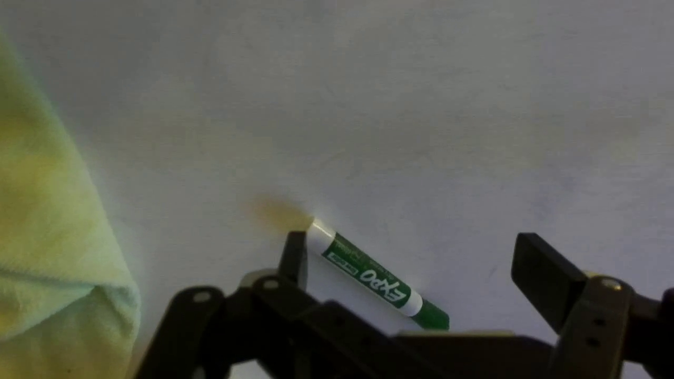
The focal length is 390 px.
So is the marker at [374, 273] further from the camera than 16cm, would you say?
Yes
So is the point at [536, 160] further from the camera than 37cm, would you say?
No
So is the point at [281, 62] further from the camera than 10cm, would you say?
Yes
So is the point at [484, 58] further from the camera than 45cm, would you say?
No
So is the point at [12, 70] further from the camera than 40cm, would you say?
No
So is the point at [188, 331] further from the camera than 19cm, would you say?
No
